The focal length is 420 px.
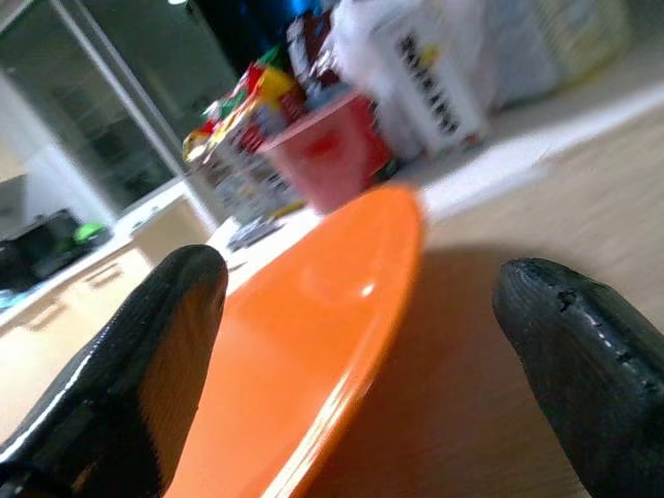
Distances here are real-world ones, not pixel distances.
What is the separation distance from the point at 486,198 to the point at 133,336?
0.724 ft

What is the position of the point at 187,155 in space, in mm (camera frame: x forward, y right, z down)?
(523, -180, -113)

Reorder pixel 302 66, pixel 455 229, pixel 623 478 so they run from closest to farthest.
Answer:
1. pixel 623 478
2. pixel 455 229
3. pixel 302 66

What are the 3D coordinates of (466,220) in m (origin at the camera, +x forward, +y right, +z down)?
(0.231, 0.076, -0.014)

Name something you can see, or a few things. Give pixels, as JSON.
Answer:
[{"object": "plate", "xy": [312, 343]}]

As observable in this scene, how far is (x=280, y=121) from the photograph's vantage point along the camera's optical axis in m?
0.458

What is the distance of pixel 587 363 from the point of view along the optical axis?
66 millimetres

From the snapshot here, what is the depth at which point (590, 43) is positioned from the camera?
0.321 meters

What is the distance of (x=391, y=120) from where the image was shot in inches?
14.00

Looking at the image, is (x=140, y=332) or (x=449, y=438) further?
(x=449, y=438)

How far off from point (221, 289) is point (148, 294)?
0.077 feet

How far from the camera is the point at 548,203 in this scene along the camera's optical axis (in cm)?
20.1

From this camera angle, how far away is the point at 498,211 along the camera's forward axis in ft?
0.723

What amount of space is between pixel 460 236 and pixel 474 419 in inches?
4.65

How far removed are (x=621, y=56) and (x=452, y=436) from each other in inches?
13.73

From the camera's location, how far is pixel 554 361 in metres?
0.076

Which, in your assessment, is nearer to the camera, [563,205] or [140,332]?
[140,332]

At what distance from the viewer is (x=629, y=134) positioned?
8.40 inches
